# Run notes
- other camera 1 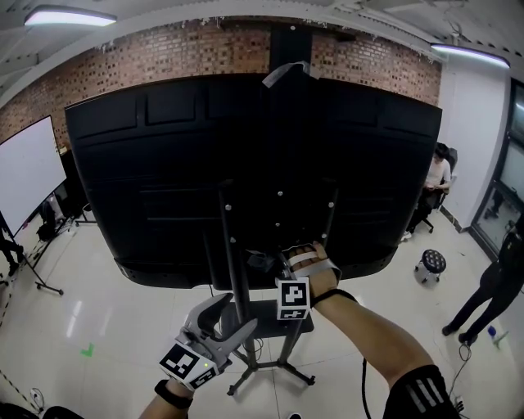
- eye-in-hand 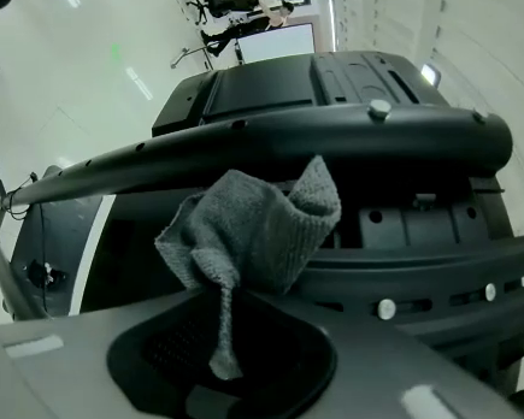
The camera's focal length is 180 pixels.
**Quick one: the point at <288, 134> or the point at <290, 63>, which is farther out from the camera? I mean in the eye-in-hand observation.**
The point at <290, 63>.

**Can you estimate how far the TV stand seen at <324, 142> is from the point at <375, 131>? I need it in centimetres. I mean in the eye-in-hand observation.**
3.8 cm.

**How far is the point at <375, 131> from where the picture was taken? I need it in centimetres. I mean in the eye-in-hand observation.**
11.0 cm.

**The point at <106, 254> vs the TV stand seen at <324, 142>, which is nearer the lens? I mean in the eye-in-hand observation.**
The TV stand seen at <324, 142>.

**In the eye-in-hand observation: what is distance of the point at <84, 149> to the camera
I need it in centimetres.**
83.8 cm.

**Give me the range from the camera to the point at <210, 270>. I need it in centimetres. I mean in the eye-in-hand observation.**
10.0 cm.

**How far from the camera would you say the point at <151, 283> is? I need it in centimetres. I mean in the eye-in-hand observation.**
17.9 cm.

